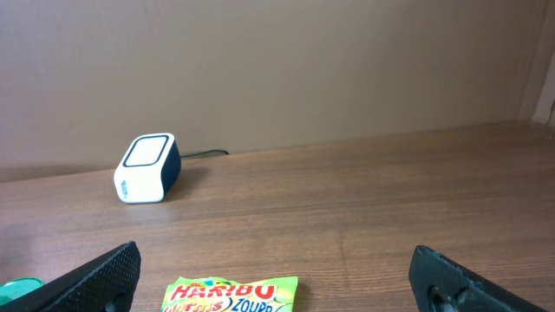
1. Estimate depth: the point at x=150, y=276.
33.8 cm or so.
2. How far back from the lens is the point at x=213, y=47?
The depth is 55.0 cm.
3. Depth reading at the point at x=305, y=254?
About 33.9 cm.
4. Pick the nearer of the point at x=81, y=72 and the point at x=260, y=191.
The point at x=260, y=191 is the nearer one.
